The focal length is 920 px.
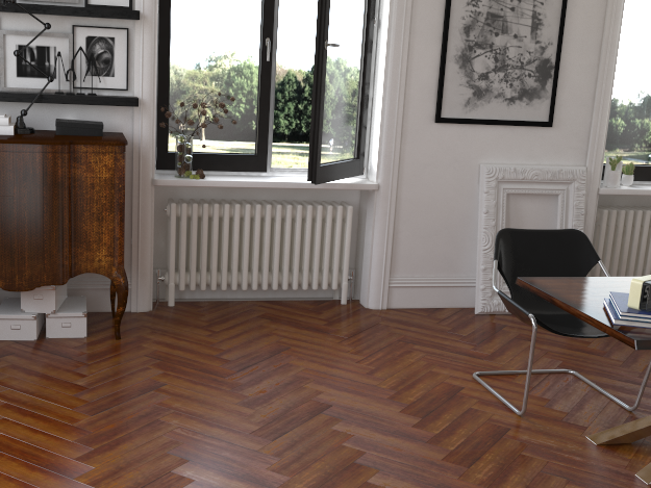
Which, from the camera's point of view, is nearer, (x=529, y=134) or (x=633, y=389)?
(x=633, y=389)

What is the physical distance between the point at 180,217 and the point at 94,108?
0.95 m

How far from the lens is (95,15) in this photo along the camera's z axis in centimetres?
556

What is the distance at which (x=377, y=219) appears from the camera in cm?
649

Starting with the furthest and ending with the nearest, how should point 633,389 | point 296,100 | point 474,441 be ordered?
point 296,100
point 633,389
point 474,441

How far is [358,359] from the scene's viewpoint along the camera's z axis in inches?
216

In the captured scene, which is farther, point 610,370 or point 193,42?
point 193,42

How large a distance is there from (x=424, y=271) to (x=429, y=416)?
2.12 metres

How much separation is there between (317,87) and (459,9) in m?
1.20

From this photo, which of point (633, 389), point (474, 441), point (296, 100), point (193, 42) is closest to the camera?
point (474, 441)

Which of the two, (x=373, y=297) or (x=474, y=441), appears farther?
(x=373, y=297)

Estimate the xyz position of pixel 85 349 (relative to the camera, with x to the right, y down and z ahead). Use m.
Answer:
(-1.41, 0.62, 5.35)

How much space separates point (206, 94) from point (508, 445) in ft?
10.5

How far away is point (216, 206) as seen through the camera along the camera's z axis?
248 inches

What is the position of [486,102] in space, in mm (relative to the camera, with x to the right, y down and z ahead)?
(1119, -982, 6516)

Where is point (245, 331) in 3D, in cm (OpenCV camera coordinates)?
(-52, 56, 590)

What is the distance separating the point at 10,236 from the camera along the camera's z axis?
17.0 ft

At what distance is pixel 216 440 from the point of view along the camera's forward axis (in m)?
4.22

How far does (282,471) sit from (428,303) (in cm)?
299

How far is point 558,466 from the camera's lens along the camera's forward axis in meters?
4.20

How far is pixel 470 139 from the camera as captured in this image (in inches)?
258

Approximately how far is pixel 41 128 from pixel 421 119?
8.33ft

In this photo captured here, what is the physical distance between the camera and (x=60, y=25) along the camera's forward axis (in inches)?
224
